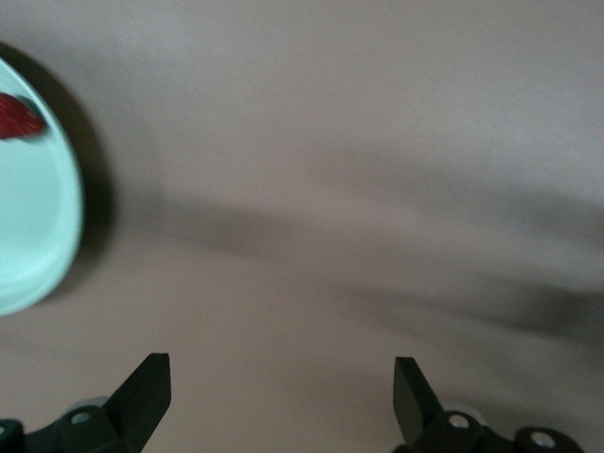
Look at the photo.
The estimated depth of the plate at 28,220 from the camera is 0.27 m.
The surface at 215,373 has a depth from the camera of 0.31 m.
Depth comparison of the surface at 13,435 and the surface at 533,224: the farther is the surface at 533,224.
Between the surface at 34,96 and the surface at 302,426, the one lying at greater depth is the surface at 302,426.
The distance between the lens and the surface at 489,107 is 0.24 m.
